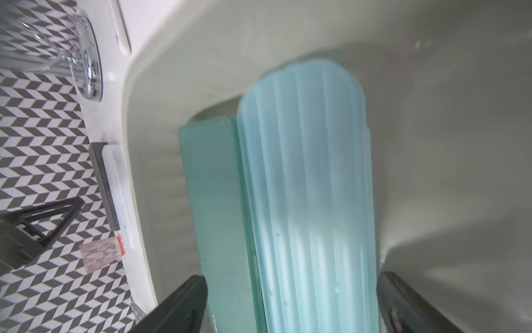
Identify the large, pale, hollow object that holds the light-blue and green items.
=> A plastic bin
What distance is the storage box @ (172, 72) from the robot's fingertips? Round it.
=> 0.12 meters
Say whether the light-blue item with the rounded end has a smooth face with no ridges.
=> No, it has ridges.
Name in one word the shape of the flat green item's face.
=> Rectangle
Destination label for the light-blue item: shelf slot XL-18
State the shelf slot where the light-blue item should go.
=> The light-blue item should go in shelf slot XL-18.
